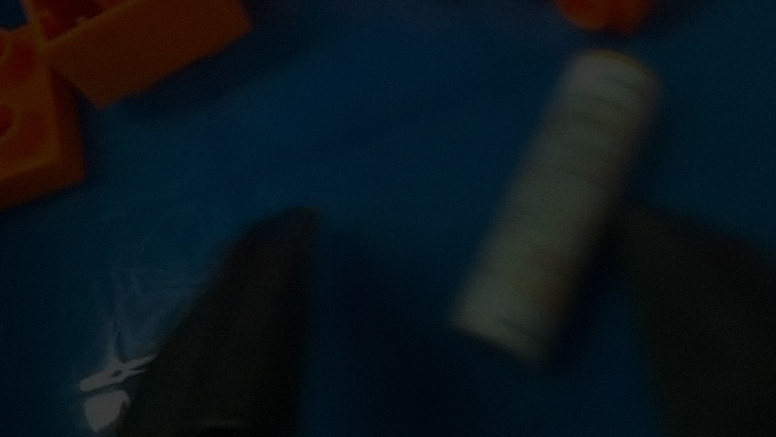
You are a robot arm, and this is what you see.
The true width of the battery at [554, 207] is 0.6 inches.
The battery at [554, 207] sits 3.8 inches from the camera.
